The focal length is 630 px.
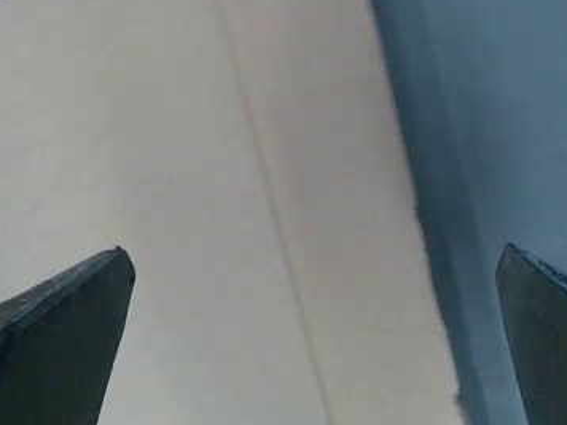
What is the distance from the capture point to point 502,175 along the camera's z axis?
0.226m

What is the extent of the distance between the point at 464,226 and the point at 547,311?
0.118 metres

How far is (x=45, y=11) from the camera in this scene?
0.281m

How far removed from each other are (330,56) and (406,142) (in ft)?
0.149

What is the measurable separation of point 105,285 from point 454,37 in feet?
0.515

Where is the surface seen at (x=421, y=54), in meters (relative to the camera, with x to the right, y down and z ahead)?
(0.052, -0.060, 0.231)

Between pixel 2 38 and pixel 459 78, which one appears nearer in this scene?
pixel 459 78

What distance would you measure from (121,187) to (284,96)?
84 mm

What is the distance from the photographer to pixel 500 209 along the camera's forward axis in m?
0.228

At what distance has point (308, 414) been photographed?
0.262 metres

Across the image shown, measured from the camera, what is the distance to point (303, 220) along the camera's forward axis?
0.831 ft

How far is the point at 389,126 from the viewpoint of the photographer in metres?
0.238

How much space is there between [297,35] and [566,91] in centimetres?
10.4

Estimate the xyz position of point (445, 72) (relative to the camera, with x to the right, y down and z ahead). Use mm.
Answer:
(61, -53, 229)

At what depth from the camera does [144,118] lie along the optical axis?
0.889 feet

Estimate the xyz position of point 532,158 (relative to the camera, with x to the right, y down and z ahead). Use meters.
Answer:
(0.092, -0.020, 0.222)

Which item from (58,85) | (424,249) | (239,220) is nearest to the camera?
(424,249)

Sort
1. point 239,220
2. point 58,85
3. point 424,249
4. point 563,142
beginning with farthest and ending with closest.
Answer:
point 58,85 → point 239,220 → point 424,249 → point 563,142

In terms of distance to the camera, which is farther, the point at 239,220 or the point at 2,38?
the point at 2,38

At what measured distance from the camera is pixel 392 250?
243 mm

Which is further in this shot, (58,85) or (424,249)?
(58,85)

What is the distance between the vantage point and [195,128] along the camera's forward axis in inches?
10.38

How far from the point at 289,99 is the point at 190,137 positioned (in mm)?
46
